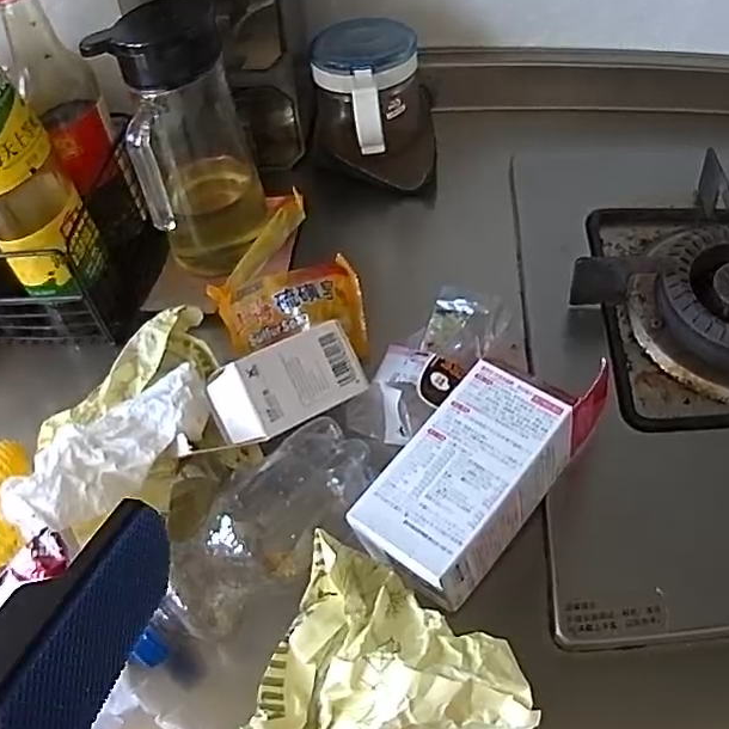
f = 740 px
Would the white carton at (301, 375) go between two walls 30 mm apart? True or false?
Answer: false
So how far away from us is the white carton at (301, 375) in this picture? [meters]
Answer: 0.394 m
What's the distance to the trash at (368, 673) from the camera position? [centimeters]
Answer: 29.6 cm
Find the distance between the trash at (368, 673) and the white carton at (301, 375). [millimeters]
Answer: 165 mm
